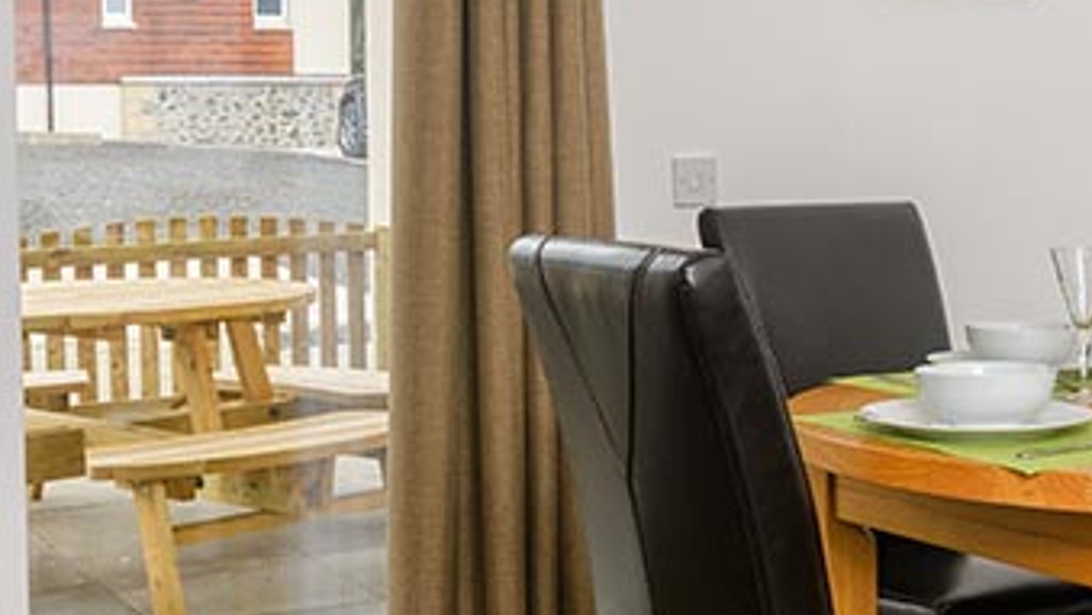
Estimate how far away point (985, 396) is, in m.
2.129
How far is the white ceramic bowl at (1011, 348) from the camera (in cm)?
245.9
